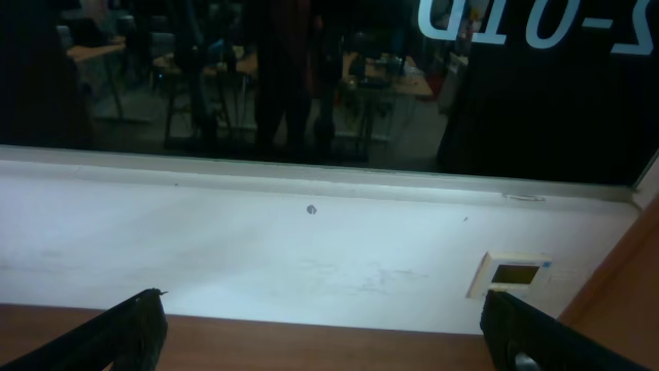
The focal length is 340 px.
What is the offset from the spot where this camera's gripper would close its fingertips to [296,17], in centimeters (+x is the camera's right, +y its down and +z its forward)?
(-4.3, -26.9, 37.1)

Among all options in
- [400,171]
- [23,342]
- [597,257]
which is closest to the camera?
[400,171]

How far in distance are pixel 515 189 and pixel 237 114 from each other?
1.589ft

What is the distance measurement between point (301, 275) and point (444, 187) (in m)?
0.333

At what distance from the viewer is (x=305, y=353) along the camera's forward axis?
713mm

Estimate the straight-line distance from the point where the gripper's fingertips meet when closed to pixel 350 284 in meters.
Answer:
0.628

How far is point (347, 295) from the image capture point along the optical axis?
0.713 metres

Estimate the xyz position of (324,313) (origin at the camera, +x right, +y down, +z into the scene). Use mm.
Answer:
(-4, 292, 752)

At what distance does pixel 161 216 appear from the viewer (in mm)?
616

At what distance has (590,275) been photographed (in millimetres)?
657

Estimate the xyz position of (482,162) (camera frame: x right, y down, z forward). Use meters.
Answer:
(0.269, -0.038, 0.574)

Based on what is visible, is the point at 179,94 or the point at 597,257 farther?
the point at 597,257

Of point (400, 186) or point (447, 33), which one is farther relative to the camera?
point (400, 186)

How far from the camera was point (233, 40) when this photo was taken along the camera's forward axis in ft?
1.592

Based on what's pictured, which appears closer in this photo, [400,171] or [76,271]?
[400,171]

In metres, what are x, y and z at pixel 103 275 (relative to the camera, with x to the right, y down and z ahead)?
(-0.478, 0.196, 0.710)

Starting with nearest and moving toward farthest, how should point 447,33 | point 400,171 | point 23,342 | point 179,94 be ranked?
point 447,33, point 179,94, point 400,171, point 23,342

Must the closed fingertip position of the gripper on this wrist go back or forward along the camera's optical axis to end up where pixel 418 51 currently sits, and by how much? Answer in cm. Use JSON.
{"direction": "forward", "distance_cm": 39.0}

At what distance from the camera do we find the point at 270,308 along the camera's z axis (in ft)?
2.458

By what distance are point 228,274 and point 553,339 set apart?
0.691m

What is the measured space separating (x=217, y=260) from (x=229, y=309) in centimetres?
15.8

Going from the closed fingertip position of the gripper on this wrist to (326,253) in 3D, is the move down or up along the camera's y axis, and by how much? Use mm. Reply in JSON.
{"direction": "down", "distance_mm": 98}

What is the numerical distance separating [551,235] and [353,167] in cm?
38.3

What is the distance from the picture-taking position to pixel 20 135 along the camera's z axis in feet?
1.890

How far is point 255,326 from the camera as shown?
0.759 meters

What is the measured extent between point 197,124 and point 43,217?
36.7 centimetres

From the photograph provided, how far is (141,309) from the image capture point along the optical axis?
0.082 m
